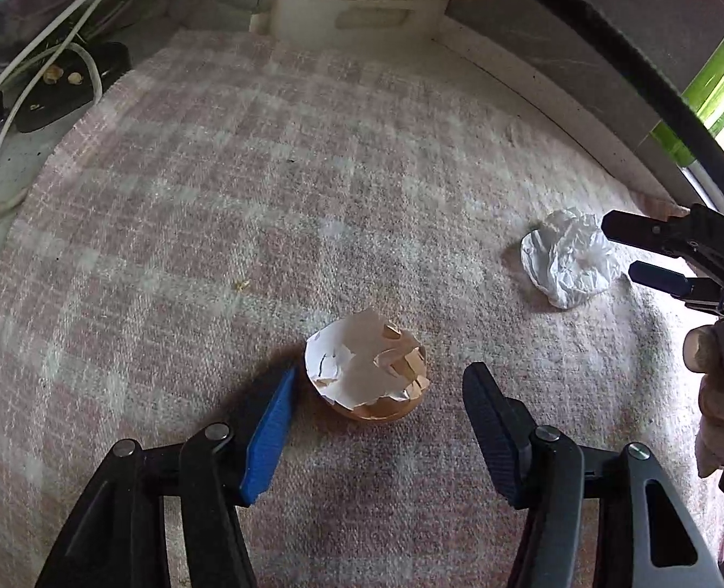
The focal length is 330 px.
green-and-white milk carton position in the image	can't see any green-and-white milk carton
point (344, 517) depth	10.2 centimeters
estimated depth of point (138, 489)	5.3 centimeters
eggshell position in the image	(366, 371)
